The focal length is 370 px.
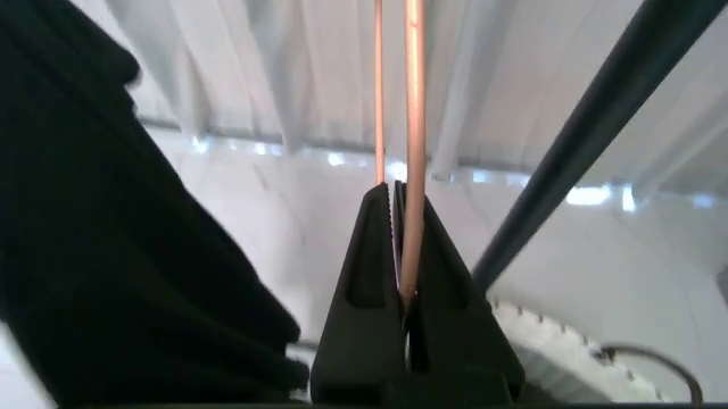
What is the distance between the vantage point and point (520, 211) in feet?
0.772

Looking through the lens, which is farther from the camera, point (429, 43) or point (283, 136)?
point (283, 136)

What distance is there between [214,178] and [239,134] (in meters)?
0.207

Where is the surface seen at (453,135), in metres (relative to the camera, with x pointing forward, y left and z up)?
(1.167, -0.295, 0.221)

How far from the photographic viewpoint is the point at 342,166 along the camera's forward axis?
1393 mm

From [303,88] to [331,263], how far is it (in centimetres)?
58.2

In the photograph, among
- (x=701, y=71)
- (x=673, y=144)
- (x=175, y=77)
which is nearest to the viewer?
(x=701, y=71)

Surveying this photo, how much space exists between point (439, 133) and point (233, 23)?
28.00 inches

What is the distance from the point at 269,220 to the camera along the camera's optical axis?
49.74 inches

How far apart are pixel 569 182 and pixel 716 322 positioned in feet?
4.243

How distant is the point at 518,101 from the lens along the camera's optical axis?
107.7 cm

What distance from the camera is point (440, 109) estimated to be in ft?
3.751

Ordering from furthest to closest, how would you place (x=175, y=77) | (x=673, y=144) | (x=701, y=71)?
(x=175, y=77)
(x=673, y=144)
(x=701, y=71)

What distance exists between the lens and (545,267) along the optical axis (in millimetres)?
1136

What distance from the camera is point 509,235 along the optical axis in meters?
0.258

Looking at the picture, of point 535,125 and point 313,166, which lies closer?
point 535,125

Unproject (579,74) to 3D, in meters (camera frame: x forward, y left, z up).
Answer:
(0.962, -0.581, 0.347)

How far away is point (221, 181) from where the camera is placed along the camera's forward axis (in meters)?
1.360

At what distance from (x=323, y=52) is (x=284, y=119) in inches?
11.10

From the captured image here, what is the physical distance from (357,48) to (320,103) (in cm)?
26.7

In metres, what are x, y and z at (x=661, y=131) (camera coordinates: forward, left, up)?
(1.036, -0.864, 0.212)

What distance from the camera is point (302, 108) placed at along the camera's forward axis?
50.14 inches

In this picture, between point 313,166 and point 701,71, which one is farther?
point 313,166
